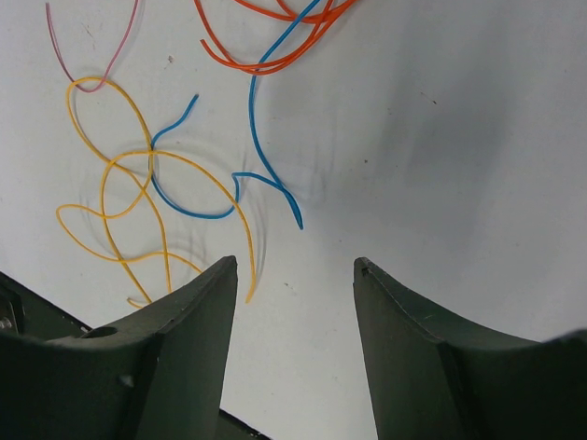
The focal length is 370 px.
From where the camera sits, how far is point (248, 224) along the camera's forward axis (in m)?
0.215

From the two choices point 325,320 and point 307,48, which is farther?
point 325,320

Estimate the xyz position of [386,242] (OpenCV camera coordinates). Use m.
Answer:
(0.046, 0.011, 0.178)

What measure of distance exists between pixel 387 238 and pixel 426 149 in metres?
0.046

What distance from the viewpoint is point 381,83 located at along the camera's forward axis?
0.156 m

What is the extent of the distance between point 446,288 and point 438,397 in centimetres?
12.1

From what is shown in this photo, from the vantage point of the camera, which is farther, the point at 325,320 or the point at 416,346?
the point at 325,320

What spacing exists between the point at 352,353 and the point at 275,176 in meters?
0.110

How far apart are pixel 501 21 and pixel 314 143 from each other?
0.089 metres

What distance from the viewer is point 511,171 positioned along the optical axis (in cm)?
14.3

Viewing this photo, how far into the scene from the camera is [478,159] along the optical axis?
0.148m

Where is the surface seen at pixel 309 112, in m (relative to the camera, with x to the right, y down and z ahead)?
(0.008, -0.052, 0.176)

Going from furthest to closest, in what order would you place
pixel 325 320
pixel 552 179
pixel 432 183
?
pixel 325 320 > pixel 432 183 > pixel 552 179

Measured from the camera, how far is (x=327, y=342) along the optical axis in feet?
0.704

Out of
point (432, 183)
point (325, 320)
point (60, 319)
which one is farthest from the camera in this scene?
point (60, 319)

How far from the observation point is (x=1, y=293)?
1.291ft

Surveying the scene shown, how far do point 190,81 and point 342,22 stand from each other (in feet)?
0.302

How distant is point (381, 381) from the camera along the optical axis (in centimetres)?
9.9

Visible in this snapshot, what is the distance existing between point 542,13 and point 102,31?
0.231m

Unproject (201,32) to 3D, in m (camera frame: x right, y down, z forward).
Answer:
(-0.048, -0.099, 0.191)

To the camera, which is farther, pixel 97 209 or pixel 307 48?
pixel 97 209

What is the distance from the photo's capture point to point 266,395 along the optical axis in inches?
10.06

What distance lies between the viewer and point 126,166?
0.250m
